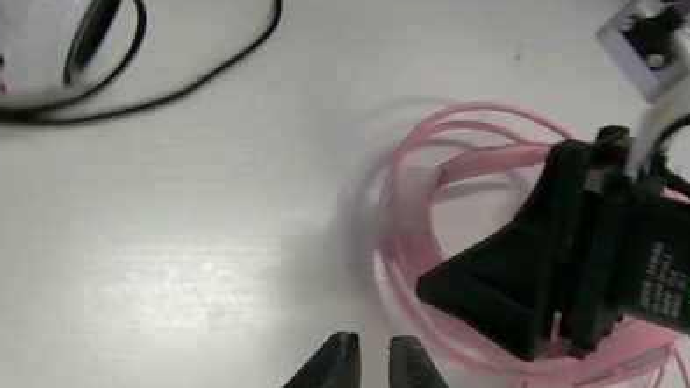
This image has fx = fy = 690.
1. If I crop the image to keep only what lies right of the gripper, will the headphones seen at (25,4) still be in the crop?
no
2. Taking max over x of the image's centre point and the headphones seen at (25,4), which would be picked, the centre or the object?
the centre
